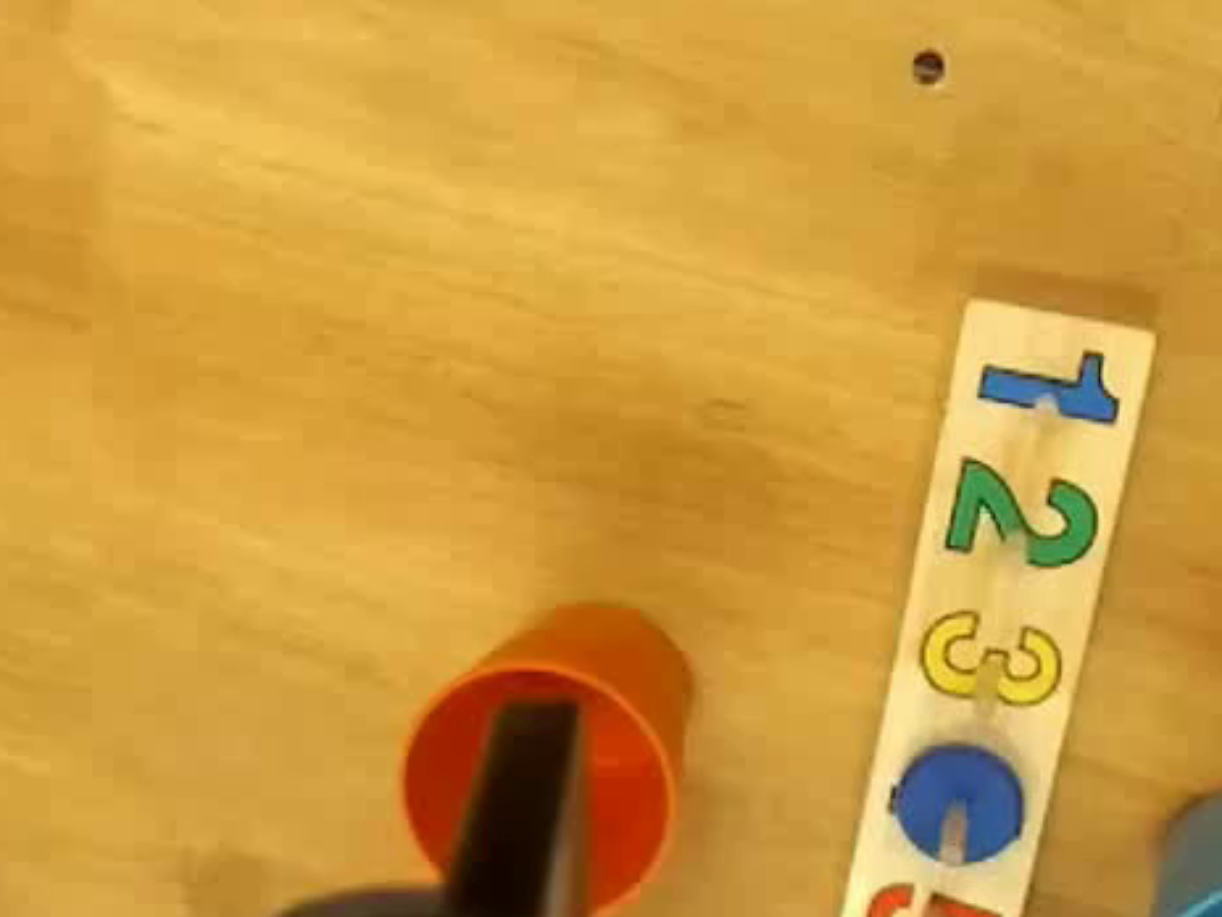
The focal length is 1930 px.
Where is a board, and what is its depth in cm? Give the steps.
Position in the image: (1052, 370)
Edges: (900, 631), (1083, 669)
Span in the image = √((1083 − 900)² + (669 − 631)²) = 187 px
Physical span ≈ 5.5 cm
Distance = focal length × physical span / span in the image = 1930 × 5.5 / 187 = 56.8 cm
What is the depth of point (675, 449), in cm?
57.4
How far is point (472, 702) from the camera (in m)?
0.531
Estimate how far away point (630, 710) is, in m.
0.521
